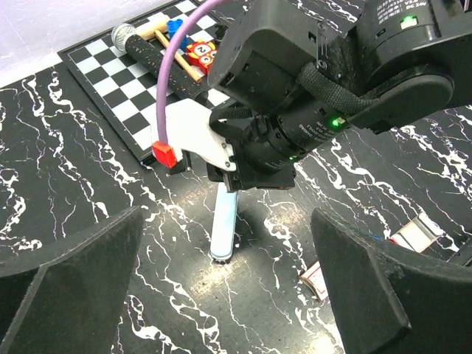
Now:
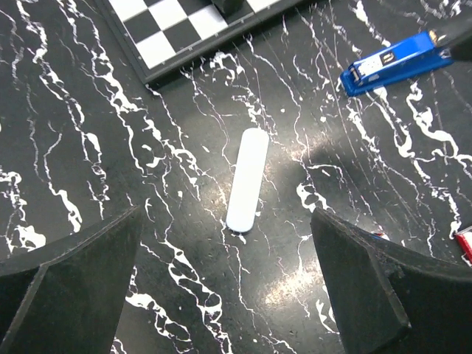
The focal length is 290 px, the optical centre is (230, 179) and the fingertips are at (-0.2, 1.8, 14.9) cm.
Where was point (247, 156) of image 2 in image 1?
[222, 203]
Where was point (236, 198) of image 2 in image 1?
[216, 234]
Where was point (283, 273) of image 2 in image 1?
[264, 289]
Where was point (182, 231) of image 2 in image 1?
[178, 267]
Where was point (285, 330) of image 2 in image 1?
[274, 338]
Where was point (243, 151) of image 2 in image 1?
[219, 200]
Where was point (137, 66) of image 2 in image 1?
[134, 149]
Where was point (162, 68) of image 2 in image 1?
[152, 149]
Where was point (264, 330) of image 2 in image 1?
[256, 341]
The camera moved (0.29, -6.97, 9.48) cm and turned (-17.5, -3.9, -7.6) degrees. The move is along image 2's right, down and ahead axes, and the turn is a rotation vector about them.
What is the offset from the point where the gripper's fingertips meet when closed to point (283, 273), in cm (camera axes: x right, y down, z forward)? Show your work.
In image 1: (264, 289)
Lens distortion: small
Corrected for the turn = (264, 289) rotated by (17.5, 3.9, 7.6) degrees = (273, 201)
Disparity in y = 201 - 273 = -72 px
Pixels from centre = 201 - 179 = 22 px
Depth = (focal length * move down - pixels from centre * move ahead) / disparity = (290 * (-6.97) - 22 * 9.48) / (-72) = (-2021.3 - 208.56) / (-72) = -2229.86 / (-72) = 31.0 cm
Right of the camera = (x - centre x) * depth / focal length = (283 - 230) * 31.0 / 290 = 5.7 cm
Down from the camera = (y - centre y) * depth / focal length = (273 - 179) * 31.0 / 290 = 10.0 cm
Offset = (right, down, depth) - fingertips = (5.7, 10.0, 31.0) - (-0.2, 1.8, 14.9) = (5.9, 8.2, 16.1) cm
Between the fingers? no
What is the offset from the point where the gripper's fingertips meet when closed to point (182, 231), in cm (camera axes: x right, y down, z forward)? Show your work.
In image 1: (178, 267)
Lens distortion: small
Corrected for the turn = (178, 267) rotated by (17.5, 3.9, 7.6) degrees = (195, 170)
Disparity in y = 170 - 231 = -61 px
Pixels from centre = 170 - 179 = -9 px
Depth = (focal length * move down - pixels from centre * move ahead) / disparity = (290 * (-6.97) - (-9) * 9.48) / (-61) = (-2021.3 - (-85.32)) / (-61) = -1935.98 / (-61) = 31.7 cm
Right of the camera = (x - centre x) * depth / focal length = (182 - 230) * 31.7 / 290 = -5.2 cm
Down from the camera = (y - centre y) * depth / focal length = (231 - 179) * 31.7 / 290 = 5.7 cm
Offset = (right, down, depth) - fingertips = (-5.2, 5.7, 31.7) - (-0.2, 1.8, 14.9) = (-5.0, 3.9, 16.8) cm
Between the fingers? no
